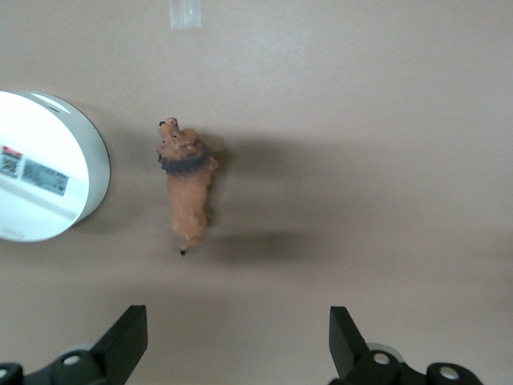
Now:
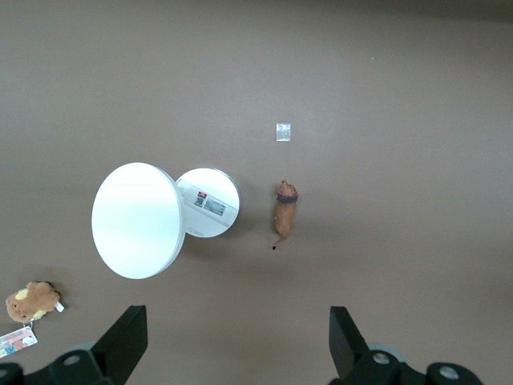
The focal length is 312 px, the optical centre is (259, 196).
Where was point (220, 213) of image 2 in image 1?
[60, 191]
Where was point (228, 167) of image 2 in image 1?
[71, 90]
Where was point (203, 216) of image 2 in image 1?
[19, 199]
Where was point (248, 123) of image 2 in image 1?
out of view
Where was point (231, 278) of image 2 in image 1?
[112, 302]
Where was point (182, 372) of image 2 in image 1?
out of view
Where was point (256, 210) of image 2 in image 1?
[144, 181]
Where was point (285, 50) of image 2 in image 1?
out of view
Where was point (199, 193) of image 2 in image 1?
[6, 150]
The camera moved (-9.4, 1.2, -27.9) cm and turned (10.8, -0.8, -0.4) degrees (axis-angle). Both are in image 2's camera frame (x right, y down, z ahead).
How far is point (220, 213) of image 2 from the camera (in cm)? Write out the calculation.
In image 1: (60, 191)
Lens distortion: small
Without the rotation = (60, 191) rotated by (-10.8, 0.8, 0.4) degrees = (63, 249)
Shift in x = 63 - 220 = -157 px
Pixels from centre = 63 - 259 = -196 px
Depth = (focal length × move right - pixels from centre × move ahead) / shift = (312 × (-9.4) - (-196) × (-27.9)) / (-157) = (-2932.8 - 5468.4) / (-157) = -8401.2 / (-157) = 53.5 cm
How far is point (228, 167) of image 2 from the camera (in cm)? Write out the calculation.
In image 1: (71, 90)
Lens distortion: small
Without the rotation = (71, 90) rotated by (-10.8, 0.8, 0.4) degrees = (85, 152)
Shift in x = 85 - 228 = -143 px
Pixels from centre = 85 - 259 = -174 px
Depth = (focal length × move right - pixels from centre × move ahead) / shift = (312 × (-9.4) - (-174) × (-27.9)) / (-143) = (-2932.8 - 4854.6) / (-143) = -7787.4 / (-143) = 54.5 cm
